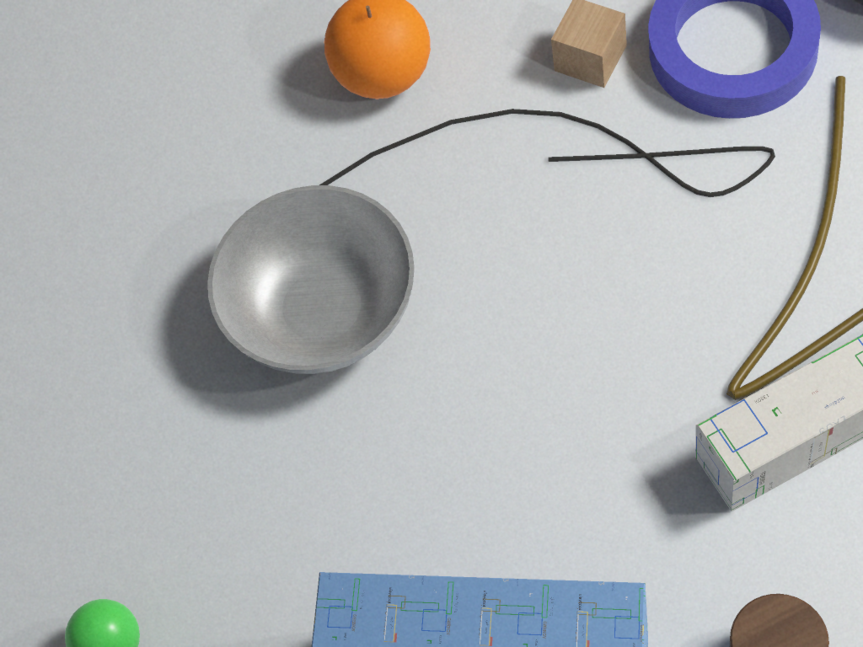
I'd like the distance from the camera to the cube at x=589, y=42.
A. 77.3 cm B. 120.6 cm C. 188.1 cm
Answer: B
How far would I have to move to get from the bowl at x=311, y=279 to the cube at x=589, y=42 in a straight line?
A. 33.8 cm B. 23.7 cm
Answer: B
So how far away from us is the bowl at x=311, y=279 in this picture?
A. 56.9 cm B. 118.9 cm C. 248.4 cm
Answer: B
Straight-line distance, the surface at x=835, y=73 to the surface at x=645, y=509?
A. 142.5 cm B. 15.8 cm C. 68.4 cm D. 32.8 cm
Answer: D
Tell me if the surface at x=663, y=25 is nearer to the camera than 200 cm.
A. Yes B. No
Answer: A
